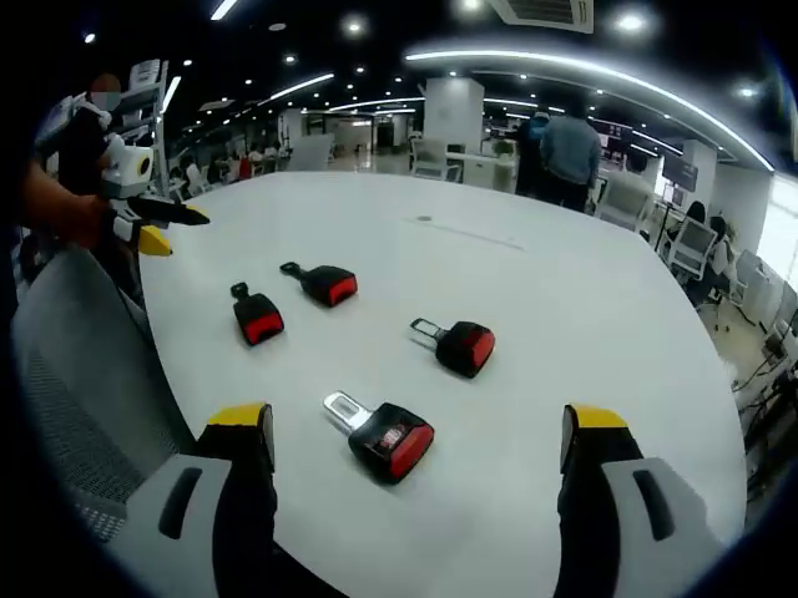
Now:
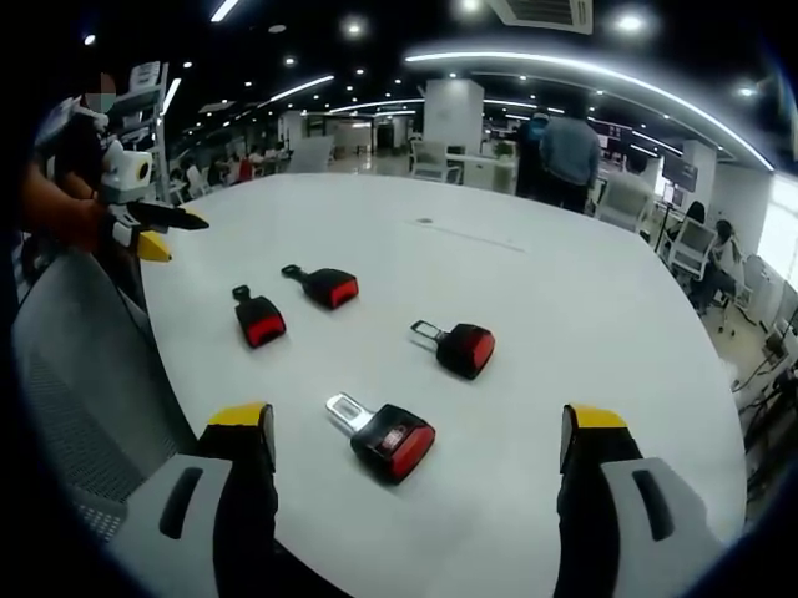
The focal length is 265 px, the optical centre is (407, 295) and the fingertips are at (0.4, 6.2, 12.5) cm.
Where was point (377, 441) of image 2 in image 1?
[375, 440]
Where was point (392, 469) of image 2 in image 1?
[390, 468]
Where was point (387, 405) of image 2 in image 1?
[385, 403]
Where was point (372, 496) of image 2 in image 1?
[370, 496]
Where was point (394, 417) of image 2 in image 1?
[393, 416]
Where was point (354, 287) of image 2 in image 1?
[353, 284]
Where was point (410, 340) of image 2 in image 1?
[409, 338]
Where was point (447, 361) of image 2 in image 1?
[446, 360]
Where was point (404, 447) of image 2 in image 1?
[403, 447]
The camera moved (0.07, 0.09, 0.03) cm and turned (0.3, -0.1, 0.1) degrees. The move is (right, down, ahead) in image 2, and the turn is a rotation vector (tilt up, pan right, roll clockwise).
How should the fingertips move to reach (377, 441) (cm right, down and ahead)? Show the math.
In image 1: (375, 440)
Lens distortion: too large to triangulate
Estimated depth: about 16.1 cm
Right of the camera: about -2.1 cm
Down from the camera: about 10.0 cm
Offset = (right, down, depth) - fingertips = (-2.1, 10.0, 16.1) - (0.4, 6.2, 12.5) = (-2.5, 3.8, 3.6) cm
Would the fingertips close on that exact spot? no
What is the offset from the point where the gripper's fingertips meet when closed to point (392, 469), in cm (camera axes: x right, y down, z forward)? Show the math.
In image 1: (390, 468)
Lens distortion: too large to triangulate
Estimated depth: about 14.8 cm
Right of the camera: about -1.0 cm
Down from the camera: about 11.6 cm
Offset = (right, down, depth) - fingertips = (-1.0, 11.6, 14.8) - (0.4, 6.2, 12.5) = (-1.4, 5.4, 2.3) cm
Would the fingertips close on that exact spot? no
